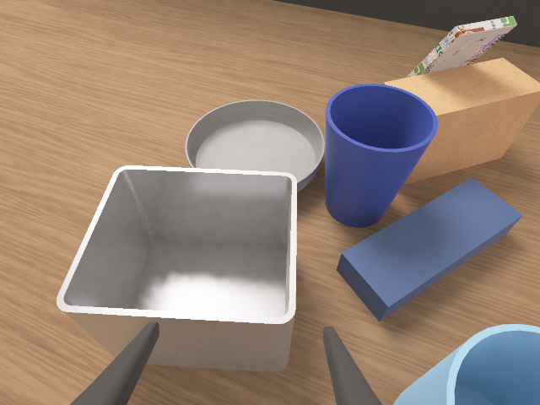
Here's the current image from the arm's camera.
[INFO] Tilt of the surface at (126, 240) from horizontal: 90°
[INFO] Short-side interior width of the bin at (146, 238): 94mm
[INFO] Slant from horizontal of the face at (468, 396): 0°
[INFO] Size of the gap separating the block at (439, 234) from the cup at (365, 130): 15mm
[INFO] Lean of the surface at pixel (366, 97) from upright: 7°
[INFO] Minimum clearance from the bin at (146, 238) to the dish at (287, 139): 30mm
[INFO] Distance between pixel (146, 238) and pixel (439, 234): 229mm
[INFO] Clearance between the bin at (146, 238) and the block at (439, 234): 37mm
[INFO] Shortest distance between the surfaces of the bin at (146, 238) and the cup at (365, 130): 41mm
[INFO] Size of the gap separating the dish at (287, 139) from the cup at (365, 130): 10mm
